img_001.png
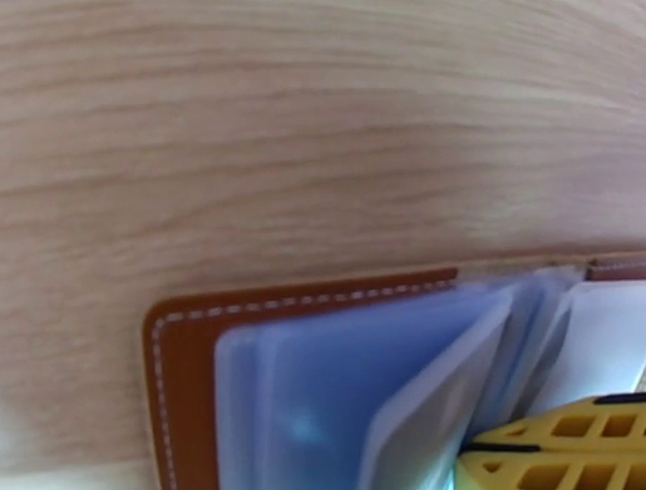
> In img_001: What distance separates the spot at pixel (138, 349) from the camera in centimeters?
About 7.9 cm.
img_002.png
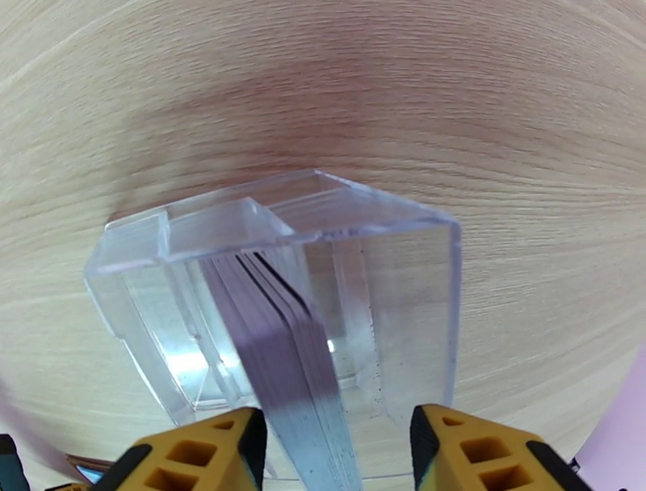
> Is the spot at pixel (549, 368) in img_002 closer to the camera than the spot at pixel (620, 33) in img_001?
No.
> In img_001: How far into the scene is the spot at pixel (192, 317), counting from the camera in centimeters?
About 7.9 cm.
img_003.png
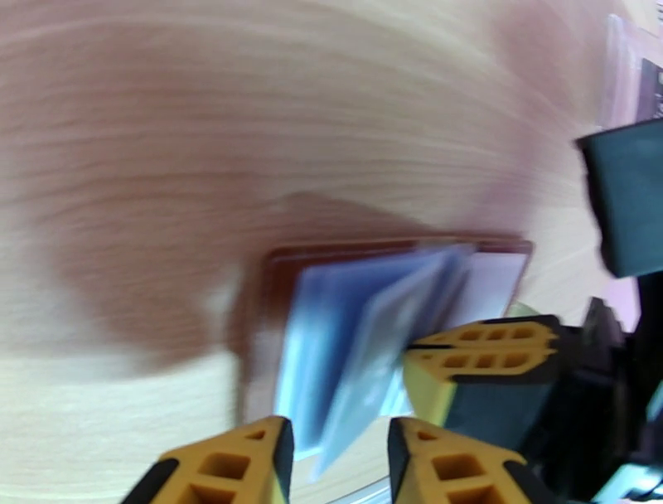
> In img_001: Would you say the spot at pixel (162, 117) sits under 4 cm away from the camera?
No.
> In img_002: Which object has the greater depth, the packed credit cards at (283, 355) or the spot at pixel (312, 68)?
The spot at pixel (312, 68).
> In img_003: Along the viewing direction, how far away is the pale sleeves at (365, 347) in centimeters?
About 11.7 cm.
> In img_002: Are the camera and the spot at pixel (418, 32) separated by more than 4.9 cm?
Yes.
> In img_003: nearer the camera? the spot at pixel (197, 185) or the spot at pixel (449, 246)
The spot at pixel (197, 185).
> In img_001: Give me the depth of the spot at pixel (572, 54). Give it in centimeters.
About 9.3 cm.
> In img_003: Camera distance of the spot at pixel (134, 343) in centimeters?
About 8.5 cm.
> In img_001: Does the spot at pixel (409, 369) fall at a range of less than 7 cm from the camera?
No.
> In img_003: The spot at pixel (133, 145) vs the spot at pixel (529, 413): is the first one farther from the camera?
No.
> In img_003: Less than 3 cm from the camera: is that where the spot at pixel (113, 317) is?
No.
